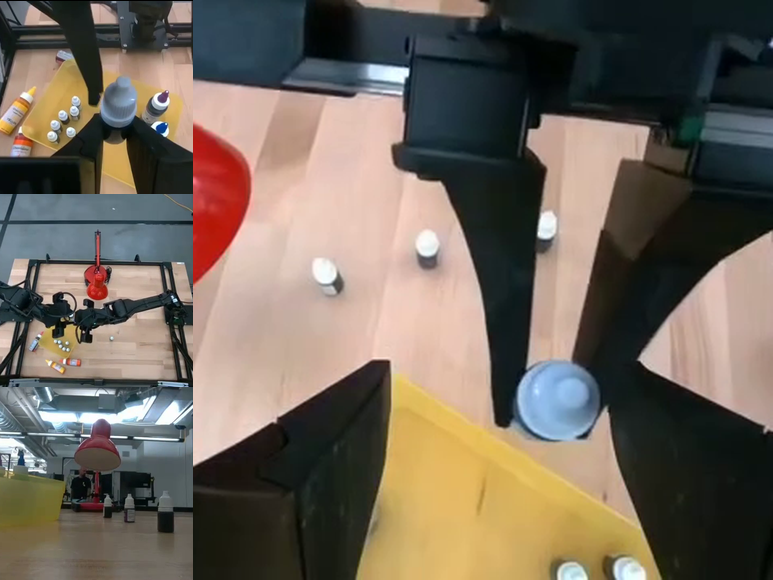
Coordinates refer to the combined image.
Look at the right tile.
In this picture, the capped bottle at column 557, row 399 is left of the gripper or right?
right
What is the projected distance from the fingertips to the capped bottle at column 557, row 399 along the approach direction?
0.6 centimetres
